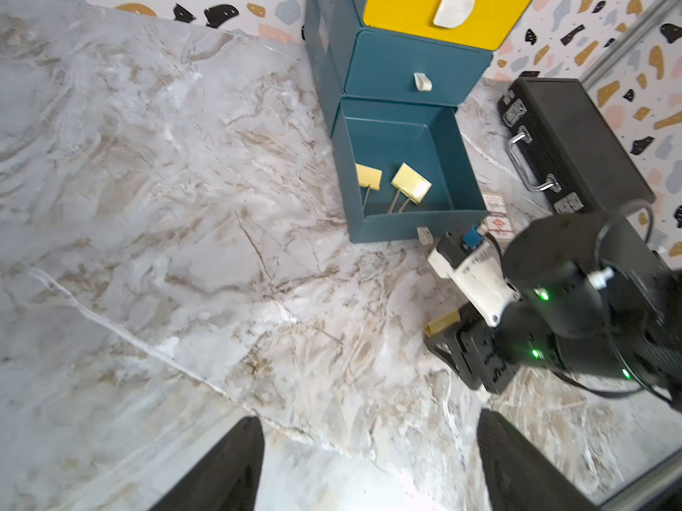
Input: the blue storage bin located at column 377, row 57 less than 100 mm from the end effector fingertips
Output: nope
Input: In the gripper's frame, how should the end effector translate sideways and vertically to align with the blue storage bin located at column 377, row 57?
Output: right 8 mm, up 137 mm
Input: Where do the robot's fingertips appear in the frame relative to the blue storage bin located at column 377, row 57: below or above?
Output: below
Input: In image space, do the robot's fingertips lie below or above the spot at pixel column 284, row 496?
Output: above
